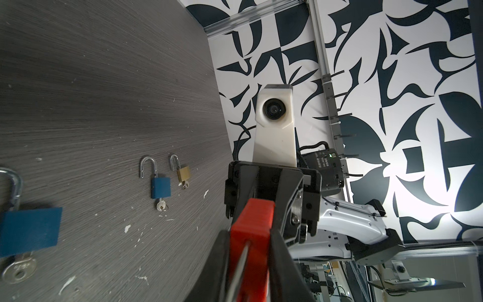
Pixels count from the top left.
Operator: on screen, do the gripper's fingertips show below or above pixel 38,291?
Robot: above
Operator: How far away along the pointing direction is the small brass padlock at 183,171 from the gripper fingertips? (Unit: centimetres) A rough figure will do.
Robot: 26 centimetres
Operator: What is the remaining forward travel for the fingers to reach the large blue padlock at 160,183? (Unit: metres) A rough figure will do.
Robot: 0.19 metres
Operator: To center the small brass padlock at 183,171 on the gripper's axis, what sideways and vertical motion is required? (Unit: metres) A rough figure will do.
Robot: left by 0.14 metres, down by 0.14 metres
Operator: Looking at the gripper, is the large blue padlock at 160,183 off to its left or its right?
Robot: left
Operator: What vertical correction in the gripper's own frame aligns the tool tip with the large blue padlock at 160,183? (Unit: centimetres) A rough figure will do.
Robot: down by 11 centimetres
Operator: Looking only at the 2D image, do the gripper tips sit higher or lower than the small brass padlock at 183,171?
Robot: lower
